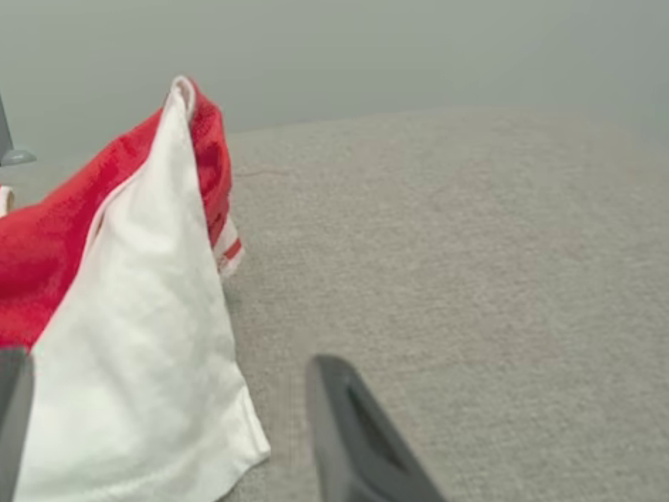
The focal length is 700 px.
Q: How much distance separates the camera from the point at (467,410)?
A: 23.1 centimetres
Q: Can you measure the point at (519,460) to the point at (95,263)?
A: 13.8 centimetres
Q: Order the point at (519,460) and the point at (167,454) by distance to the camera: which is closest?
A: The point at (167,454)
